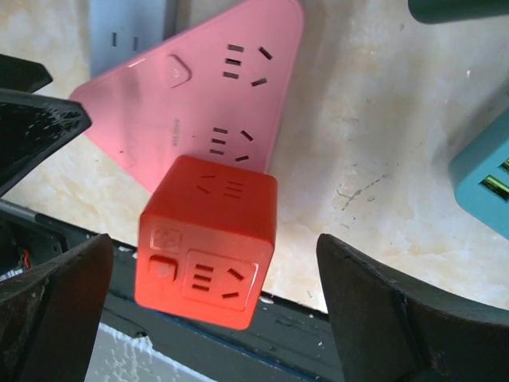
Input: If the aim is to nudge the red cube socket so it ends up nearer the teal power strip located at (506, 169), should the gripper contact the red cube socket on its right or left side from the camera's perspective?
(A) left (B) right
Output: A
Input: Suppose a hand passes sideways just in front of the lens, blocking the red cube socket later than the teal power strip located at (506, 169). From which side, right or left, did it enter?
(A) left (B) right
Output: B
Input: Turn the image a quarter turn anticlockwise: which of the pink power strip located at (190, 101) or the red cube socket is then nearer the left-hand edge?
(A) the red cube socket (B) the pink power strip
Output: B
